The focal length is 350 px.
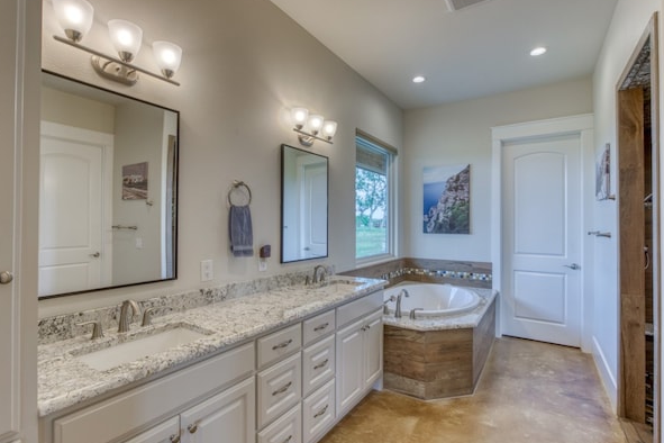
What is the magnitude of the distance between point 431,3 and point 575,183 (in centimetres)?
247

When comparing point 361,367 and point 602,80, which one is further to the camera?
point 602,80

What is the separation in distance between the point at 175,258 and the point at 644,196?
110 inches

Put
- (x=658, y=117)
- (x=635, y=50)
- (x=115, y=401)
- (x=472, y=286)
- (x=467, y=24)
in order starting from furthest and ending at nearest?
1. (x=472, y=286)
2. (x=467, y=24)
3. (x=635, y=50)
4. (x=658, y=117)
5. (x=115, y=401)

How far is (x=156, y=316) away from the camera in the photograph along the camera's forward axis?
64.0 inches

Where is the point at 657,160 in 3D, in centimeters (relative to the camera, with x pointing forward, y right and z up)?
(148, 139, 26)

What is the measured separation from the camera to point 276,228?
2.39 m

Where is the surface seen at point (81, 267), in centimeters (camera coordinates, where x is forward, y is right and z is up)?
(140, -101, -18)

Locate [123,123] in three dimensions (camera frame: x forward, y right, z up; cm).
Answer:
(155, -93, 44)

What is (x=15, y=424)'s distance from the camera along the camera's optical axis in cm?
78

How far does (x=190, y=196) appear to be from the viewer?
1.81m

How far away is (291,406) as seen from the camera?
1723mm

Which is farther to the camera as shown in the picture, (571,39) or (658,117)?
(571,39)

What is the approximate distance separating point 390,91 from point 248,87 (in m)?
2.13

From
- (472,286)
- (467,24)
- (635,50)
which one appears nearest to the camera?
(635,50)

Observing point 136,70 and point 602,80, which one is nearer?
point 136,70

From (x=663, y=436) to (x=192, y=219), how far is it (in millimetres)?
2328

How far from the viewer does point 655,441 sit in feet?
5.01

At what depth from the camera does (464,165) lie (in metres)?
4.09

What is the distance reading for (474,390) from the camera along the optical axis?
2677 millimetres

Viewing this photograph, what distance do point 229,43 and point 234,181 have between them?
0.81 meters

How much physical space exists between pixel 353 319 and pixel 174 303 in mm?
1101

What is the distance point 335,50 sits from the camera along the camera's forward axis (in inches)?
117
